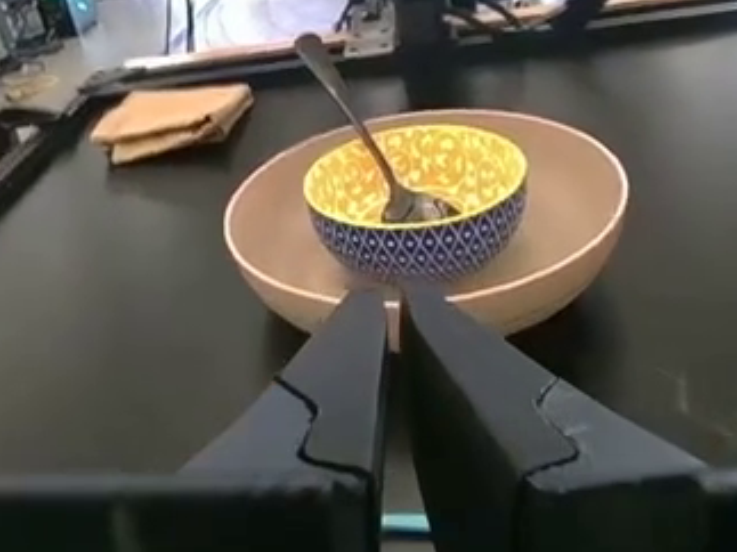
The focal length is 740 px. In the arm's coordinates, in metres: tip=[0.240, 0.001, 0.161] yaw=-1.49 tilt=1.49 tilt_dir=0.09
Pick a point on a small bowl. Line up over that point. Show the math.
Small bowl: pixel (455, 163)
Going straight down, the gripper lands: below the image
Gap right in the image ≈ 0.048 m
Gap up in the image ≈ 0.320 m
Image right, in the arm's axes = (cos(yaw), sin(yaw)) = (cos(-1.49), sin(-1.49)) = (0.081, -0.997)
Image up, in the arm's axes = (-sin(yaw), cos(yaw)) = (0.997, 0.081)
Move = gap right × image right + gap up × image up = 0.048 × (0.081, -0.997) + 0.320 × (0.997, 0.081) = (0.323, -0.022) m
New position = tip + move = (0.240, 0.001) + (0.323, -0.022) = (0.563, -0.021) m
Length of the move = √(0.323² + (-0.022)²) = 0.324 m
Lined up before the move (within 0.02 m)? 0.324 ≥ 0.02, so no
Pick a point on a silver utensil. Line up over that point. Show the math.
Silver utensil: pixel (409, 204)
Going straight down, the gripper lands: below the image
Gap right in the image ≈ 0.016 m
Gap up in the image ≈ 0.290 m
Image right, in the arm's axes = (cos(yaw), sin(yaw)) = (cos(-1.49), sin(-1.49)) = (0.081, -0.997)
Image up, in the arm's axes = (-sin(yaw), cos(yaw)) = (0.997, 0.081)
Move = gap right × image right + gap up × image up = 0.016 × (0.081, -0.997) + 0.290 × (0.997, 0.081) = (0.290, 0.008) m
New position = tip + move = (0.240, 0.001) + (0.290, 0.008) = (0.530, 0.009) m
Length of the move = √(0.290² + 0.008²) = 0.290 m
Lined up before the move (within 0.02 m)? 0.290 ≥ 0.02, so no
